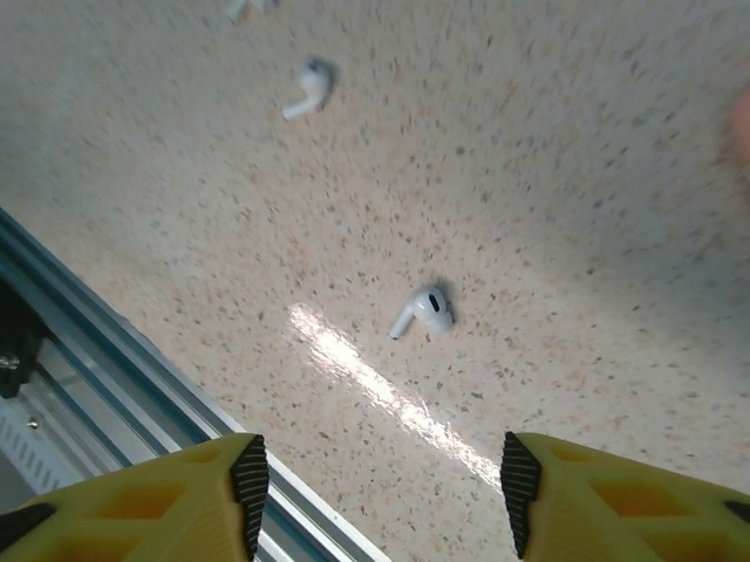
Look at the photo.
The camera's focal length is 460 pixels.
Question: To get to the metal rail at <107, 351> in this view, which way must the white earbud at <424, 309> slide, left or right?
[A] left [B] right
Answer: A

Question: Would the gripper's fingertips be past the white earbud at <424, 309> after a 20 cm push forward?
[A] No [B] Yes
Answer: B

Question: Assess: does a 11 cm forward motion of the gripper take the fingertips past the metal rail at <107, 351>?
[A] No [B] Yes
Answer: A

